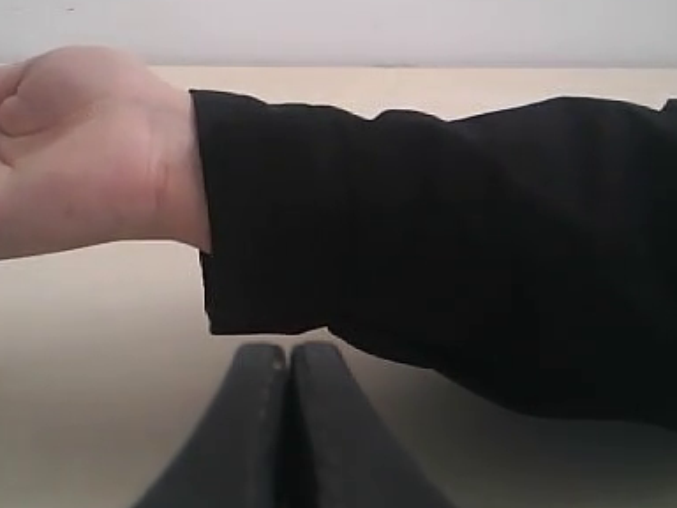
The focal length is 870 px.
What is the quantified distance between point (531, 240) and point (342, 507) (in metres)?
0.208

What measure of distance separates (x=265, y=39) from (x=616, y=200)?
0.433 metres

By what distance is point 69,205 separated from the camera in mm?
256

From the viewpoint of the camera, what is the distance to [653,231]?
0.286m

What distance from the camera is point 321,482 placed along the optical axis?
86mm

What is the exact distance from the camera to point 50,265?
0.452m

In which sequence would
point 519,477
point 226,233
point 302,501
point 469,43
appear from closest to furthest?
1. point 302,501
2. point 226,233
3. point 519,477
4. point 469,43

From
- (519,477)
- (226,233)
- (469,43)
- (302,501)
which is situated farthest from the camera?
(469,43)

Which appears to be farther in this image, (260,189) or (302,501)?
(260,189)

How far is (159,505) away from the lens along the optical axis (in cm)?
7.8

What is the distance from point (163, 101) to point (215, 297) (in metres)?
0.065

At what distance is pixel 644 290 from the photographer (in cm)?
28.5

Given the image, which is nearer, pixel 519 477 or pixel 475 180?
pixel 475 180

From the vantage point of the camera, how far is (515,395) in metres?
0.311

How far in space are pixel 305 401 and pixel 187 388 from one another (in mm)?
305

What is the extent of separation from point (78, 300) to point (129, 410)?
3.06 inches

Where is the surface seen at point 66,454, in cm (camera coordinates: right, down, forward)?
(-11.1, 8.1, 36.0)

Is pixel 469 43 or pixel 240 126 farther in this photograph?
pixel 469 43

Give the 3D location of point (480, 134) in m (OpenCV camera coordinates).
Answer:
(0.047, -0.039, 0.289)

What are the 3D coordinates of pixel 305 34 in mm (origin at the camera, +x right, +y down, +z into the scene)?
(-25, -171, 666)

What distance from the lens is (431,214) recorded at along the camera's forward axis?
0.901 feet

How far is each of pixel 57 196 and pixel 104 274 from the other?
0.662 feet

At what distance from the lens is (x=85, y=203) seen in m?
0.257
